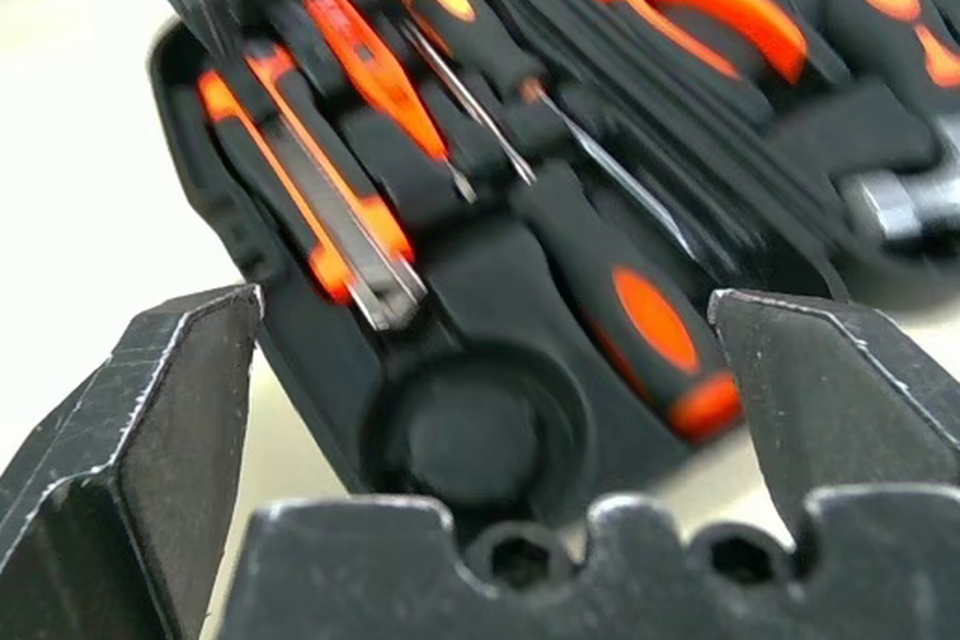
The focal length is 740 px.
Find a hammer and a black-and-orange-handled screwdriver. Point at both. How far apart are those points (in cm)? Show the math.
Hammer: pixel (884, 26), depth ≈ 23.2 cm
Black-and-orange-handled screwdriver: pixel (289, 153), depth ≈ 23.3 cm
Difference across the image ≈ 19.3 cm
Depth difference = 23.3 − 23.2 = 0.1 cm
Distance = √(difference across the image² + depth difference²) = √(19.3² + 0.1²) = 19.3 cm
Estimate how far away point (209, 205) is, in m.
0.228
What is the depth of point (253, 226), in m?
0.223
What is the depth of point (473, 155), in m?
0.231
